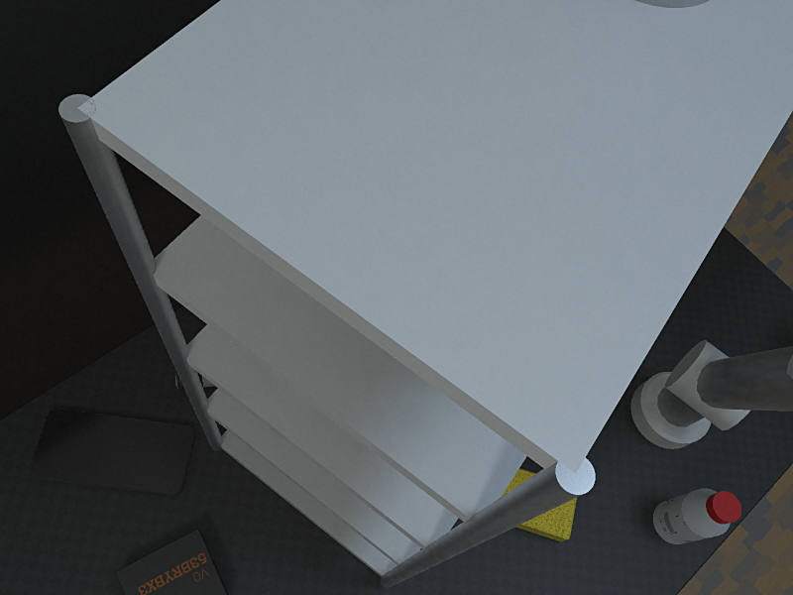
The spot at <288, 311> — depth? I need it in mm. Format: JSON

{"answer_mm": 394}

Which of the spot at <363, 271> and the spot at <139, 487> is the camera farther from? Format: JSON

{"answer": "spot at <139, 487>"}

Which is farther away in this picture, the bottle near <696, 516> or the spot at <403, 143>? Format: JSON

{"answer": "bottle near <696, 516>"}

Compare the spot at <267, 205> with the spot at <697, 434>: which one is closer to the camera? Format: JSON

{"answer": "spot at <267, 205>"}

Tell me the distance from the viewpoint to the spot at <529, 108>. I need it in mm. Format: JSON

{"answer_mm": 304}

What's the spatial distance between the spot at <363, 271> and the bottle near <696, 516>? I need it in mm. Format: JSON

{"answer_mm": 601}

